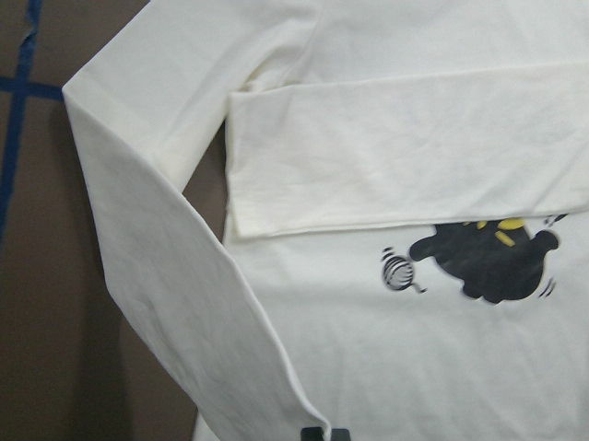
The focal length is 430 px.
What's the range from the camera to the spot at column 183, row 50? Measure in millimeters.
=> Close to 333 mm.
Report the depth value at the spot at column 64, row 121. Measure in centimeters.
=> It's about 31.4 cm away.
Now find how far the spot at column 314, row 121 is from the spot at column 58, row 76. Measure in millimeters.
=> The distance is about 196 mm.
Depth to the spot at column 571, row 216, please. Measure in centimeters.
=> That's 43.2 cm.
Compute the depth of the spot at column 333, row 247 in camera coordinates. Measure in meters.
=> The camera is 0.372 m from the spot at column 333, row 247.
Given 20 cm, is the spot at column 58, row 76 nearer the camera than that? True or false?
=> false
